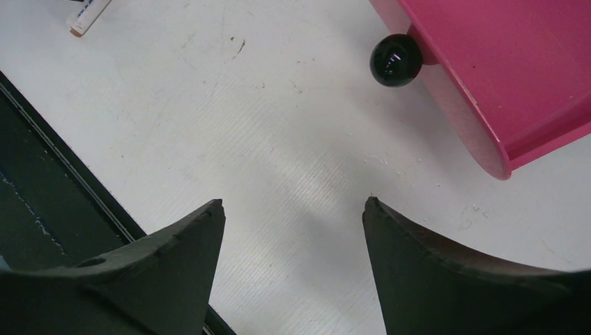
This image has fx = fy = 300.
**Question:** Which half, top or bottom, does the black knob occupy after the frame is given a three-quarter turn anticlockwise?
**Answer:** Bottom

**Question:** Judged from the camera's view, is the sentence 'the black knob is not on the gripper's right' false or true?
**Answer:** False

